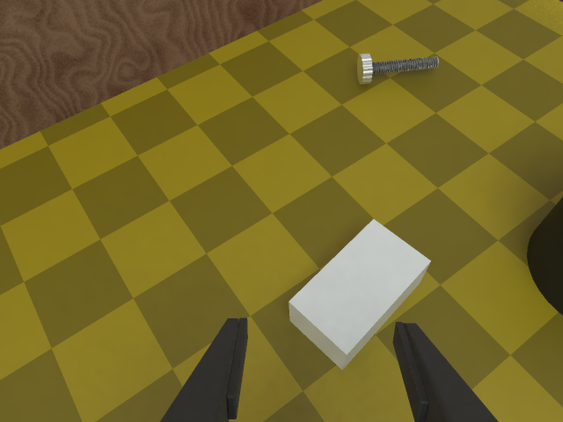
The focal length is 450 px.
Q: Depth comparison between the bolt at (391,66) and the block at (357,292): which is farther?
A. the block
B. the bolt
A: B
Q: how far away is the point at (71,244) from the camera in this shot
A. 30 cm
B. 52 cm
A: A
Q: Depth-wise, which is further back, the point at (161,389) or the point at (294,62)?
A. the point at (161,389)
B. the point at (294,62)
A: B
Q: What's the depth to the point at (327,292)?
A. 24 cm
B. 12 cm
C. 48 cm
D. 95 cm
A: A
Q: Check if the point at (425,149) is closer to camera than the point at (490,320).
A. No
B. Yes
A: A
